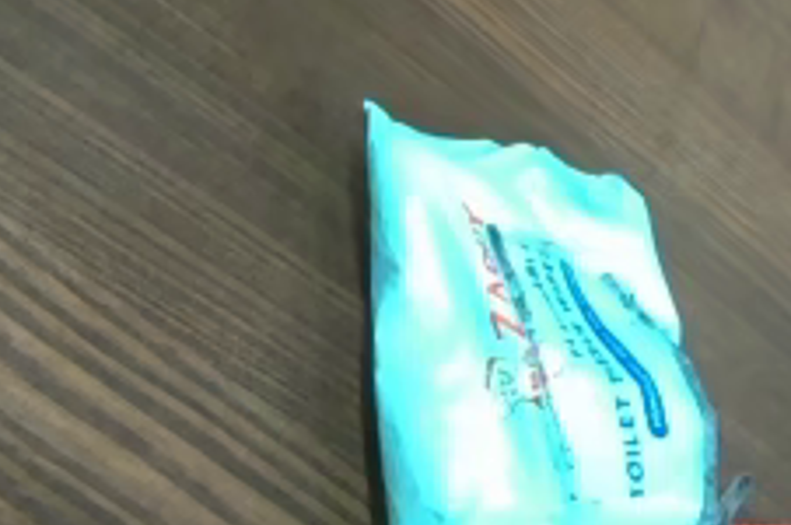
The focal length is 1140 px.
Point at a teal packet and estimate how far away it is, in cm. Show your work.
Pixel: (547, 418)
Edges: (379, 420), (695, 379)
Apparent size = sqrt((695 - 379)^2 + (420 - 379)^2) = 319 px
Actual size ≈ 6.4 cm
Depth = focal length * actual size / apparent size = 1140 * 6.4 / 319 = 22.9 cm
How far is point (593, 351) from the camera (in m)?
0.220
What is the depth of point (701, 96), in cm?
34.2
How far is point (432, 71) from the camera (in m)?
0.284
